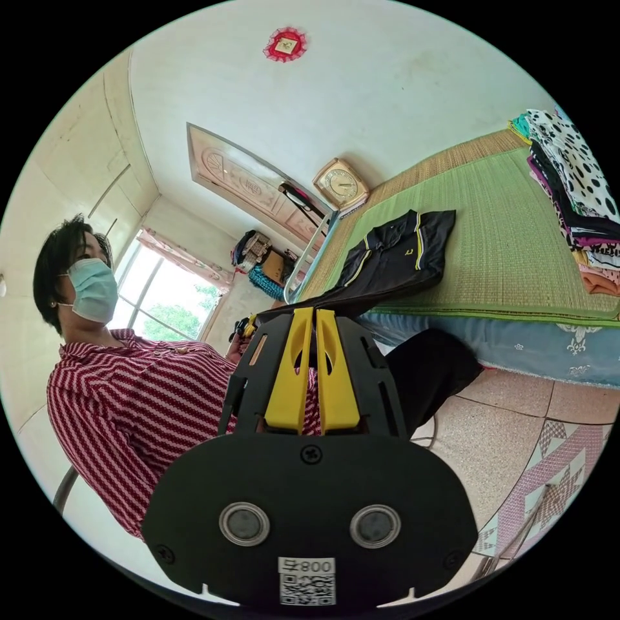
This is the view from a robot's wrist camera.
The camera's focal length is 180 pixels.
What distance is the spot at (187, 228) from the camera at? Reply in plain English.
The camera sees the spot at (187, 228) at a depth of 3.46 meters.
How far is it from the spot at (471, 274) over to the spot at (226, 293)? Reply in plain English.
From the spot at (471, 274) to the spot at (226, 293) it is 4.43 meters.
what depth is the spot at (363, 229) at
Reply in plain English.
The estimated depth of the spot at (363, 229) from the camera is 1.29 meters.
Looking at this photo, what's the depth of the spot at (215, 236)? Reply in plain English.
In this image, the depth of the spot at (215, 236) is roughly 3.77 meters.
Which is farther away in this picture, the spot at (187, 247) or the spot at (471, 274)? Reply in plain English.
Of the pair the spot at (187, 247) and the spot at (471, 274), the one farther out is the spot at (187, 247).
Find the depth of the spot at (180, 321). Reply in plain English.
Relative to the camera, the spot at (180, 321) sits at a depth of 3.83 meters.
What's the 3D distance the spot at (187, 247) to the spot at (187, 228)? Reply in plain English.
The distance from the spot at (187, 247) to the spot at (187, 228) is 0.50 meters.
